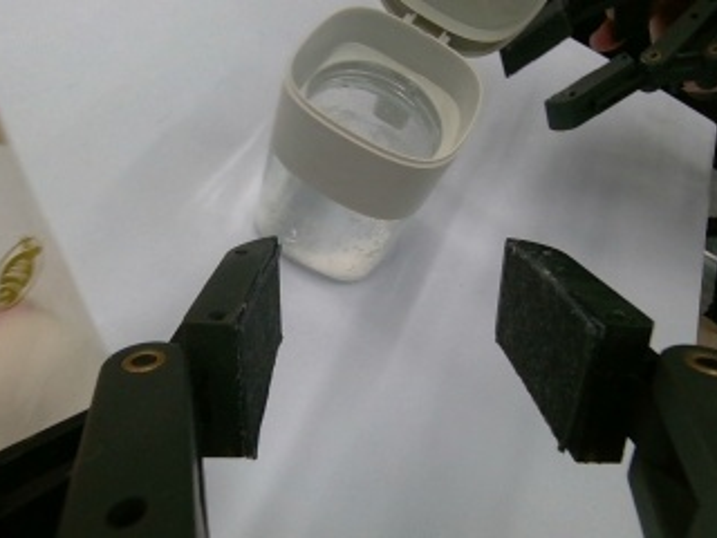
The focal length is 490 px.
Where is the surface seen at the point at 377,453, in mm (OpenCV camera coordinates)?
(9, 86, 226)

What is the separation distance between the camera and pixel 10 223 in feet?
0.734

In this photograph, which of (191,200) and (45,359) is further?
(191,200)

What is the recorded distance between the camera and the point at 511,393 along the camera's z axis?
26.1 centimetres

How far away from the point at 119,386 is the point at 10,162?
0.769ft

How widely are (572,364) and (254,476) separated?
168 millimetres

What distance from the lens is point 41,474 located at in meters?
0.065

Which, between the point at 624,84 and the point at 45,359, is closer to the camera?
the point at 45,359

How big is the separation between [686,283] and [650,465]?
0.324 meters

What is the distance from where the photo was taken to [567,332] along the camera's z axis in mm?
79

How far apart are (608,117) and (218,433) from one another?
41.1 centimetres

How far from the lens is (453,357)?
0.852 ft

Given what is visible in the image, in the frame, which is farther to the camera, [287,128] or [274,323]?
[287,128]

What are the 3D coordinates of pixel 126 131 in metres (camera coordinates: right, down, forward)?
(-0.128, -0.076, 0.264)

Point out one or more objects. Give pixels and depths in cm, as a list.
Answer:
- jar (373, 146): 17.1 cm

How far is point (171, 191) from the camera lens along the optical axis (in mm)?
255

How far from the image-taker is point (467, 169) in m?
0.324

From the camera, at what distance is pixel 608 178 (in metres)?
0.360
